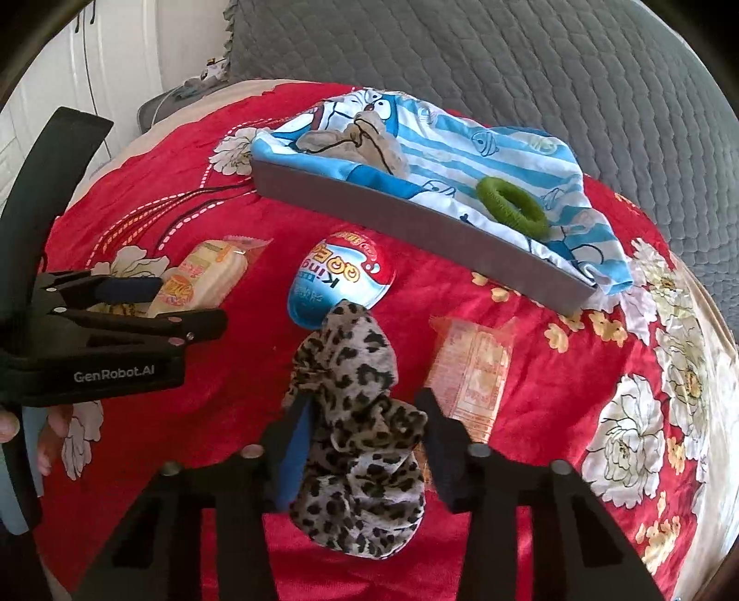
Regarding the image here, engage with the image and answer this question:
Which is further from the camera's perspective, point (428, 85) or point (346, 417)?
point (428, 85)

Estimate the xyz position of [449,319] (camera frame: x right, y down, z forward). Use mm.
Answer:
(46, -2, 155)

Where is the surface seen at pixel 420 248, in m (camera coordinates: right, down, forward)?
(0.039, -0.055, 0.203)

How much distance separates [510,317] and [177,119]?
0.630m

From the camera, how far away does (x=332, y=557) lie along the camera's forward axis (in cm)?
9.9

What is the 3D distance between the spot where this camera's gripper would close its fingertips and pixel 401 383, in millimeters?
25

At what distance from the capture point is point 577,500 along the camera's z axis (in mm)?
49

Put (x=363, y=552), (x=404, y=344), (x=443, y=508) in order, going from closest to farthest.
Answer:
(x=363, y=552), (x=443, y=508), (x=404, y=344)

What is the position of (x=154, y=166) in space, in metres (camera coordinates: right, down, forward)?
(-0.257, -0.189, 0.229)

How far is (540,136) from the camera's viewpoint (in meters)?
0.246

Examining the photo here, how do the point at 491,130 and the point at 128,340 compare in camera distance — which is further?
the point at 491,130

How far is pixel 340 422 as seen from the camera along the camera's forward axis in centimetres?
9.9

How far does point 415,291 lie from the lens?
0.180 m

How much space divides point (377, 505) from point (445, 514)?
0.165 feet

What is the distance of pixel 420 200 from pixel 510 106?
1.519ft

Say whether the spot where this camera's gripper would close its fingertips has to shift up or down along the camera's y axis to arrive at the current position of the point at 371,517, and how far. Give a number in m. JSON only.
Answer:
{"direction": "down", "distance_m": 0.034}

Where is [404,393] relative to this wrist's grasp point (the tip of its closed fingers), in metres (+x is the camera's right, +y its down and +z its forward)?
(0.019, 0.000, 0.015)

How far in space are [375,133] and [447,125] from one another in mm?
145

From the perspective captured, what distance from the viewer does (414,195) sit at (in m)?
0.178

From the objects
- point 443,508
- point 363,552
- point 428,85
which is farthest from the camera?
point 428,85

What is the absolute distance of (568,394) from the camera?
0.146 metres

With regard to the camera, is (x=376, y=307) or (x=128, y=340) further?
(x=376, y=307)

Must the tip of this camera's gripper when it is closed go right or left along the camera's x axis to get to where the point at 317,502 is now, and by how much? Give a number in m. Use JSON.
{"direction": "left", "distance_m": 0.020}

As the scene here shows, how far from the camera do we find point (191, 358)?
0.149m

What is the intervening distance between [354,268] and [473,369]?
0.258ft

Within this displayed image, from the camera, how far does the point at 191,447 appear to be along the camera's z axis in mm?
120

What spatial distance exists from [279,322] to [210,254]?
0.217 ft
